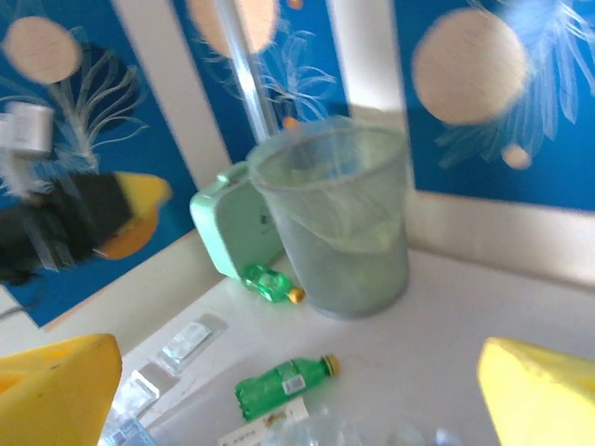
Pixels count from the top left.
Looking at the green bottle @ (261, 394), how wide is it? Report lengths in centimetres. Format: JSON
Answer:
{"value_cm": 4.9}
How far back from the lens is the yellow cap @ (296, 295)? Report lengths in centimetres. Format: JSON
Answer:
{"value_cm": 71.0}
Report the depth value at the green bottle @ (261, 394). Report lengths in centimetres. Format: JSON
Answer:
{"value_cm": 51.6}
